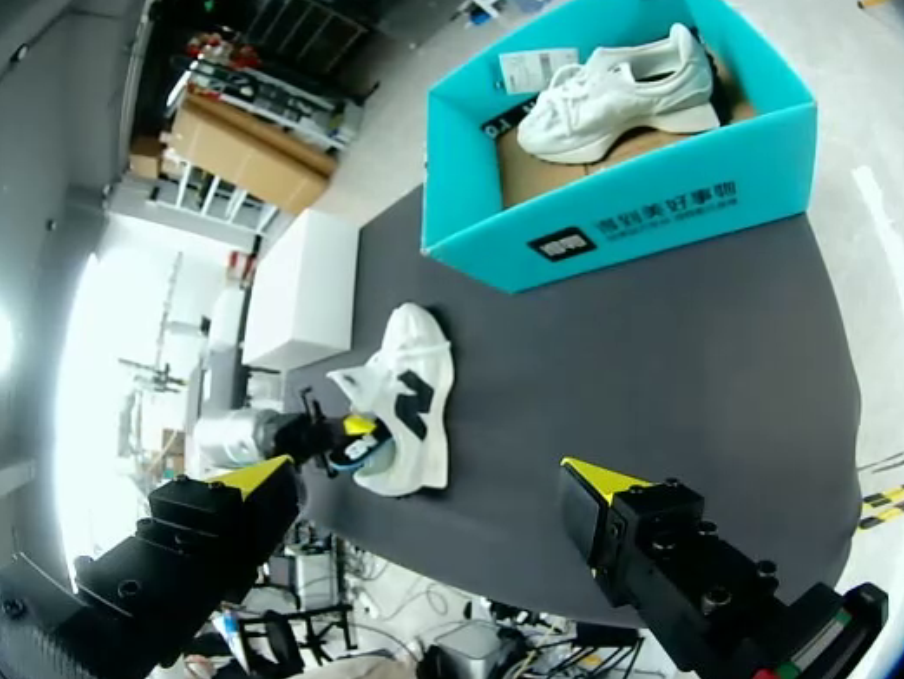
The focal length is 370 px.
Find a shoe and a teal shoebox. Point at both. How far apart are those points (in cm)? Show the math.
Shoe: at (405, 381), depth ≈ 50.3 cm
Teal shoebox: at (691, 176), depth ≈ 21.2 cm
Gap across the image ≈ 30.1 cm
Depth gap = 50.3 - 21.2 = 29.1 cm
Total distance = √(gap across the image² + depth gap²) = √(30.1² + 29.1²) = 41.9 cm
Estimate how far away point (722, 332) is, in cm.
27.0
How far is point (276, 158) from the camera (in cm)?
296.4
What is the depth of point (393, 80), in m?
2.85
